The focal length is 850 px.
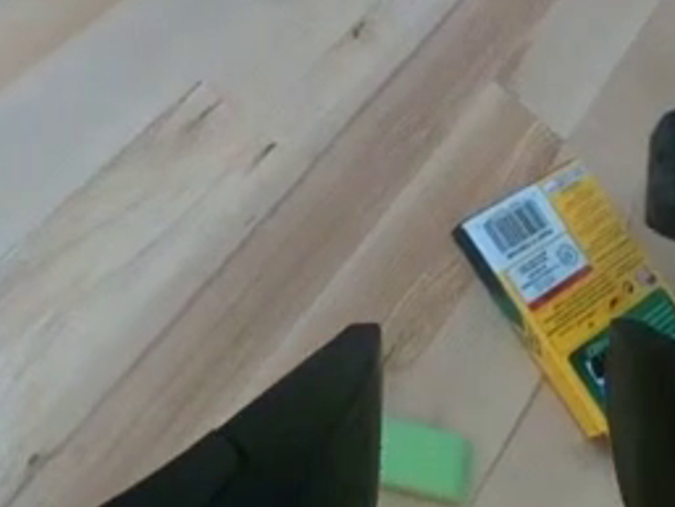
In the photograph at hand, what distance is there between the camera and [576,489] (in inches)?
12.41

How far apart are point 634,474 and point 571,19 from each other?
35.6 centimetres

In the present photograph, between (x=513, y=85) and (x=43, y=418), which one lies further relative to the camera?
(x=513, y=85)

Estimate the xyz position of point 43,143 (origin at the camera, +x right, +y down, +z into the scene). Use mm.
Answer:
(-101, -38, 304)

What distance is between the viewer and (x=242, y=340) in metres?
0.299

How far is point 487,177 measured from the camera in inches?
14.06

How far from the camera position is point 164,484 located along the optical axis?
67 millimetres

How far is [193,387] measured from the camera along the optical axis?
288mm

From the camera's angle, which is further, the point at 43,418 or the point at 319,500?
the point at 43,418

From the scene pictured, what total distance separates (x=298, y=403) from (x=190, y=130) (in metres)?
0.253

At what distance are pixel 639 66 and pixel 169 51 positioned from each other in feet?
0.757

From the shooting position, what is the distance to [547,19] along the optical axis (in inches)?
15.87

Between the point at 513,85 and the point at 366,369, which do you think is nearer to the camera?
the point at 366,369

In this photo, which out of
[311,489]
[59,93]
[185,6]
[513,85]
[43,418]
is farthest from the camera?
[513,85]

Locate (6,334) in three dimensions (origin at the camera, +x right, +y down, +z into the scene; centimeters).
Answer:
(-10.2, 2.5, 27.7)

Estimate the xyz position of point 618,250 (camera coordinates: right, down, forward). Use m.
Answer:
(0.119, -0.001, 0.351)

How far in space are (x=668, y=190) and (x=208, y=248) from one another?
6.35 inches

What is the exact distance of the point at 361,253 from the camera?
0.325 m

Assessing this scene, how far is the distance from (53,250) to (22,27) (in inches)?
3.46

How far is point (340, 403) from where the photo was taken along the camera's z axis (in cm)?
8.1

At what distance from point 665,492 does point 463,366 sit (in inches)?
9.33

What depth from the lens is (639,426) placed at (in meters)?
0.090

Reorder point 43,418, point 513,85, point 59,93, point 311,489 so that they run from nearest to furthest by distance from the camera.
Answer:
point 311,489 < point 43,418 < point 59,93 < point 513,85
